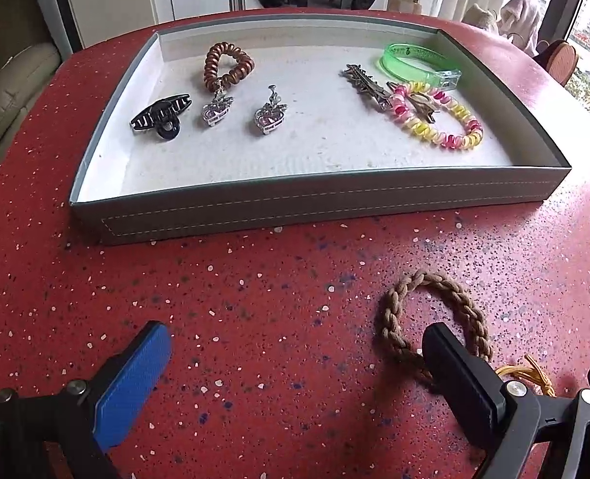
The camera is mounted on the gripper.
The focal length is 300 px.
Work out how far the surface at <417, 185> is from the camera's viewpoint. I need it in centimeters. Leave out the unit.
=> 12.7
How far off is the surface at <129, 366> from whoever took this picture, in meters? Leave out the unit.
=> 0.078
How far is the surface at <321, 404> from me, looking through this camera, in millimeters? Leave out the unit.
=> 104
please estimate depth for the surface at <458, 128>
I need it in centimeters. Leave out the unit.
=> 18.7
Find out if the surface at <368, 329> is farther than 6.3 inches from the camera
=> nope
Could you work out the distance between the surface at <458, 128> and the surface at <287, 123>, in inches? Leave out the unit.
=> 5.0
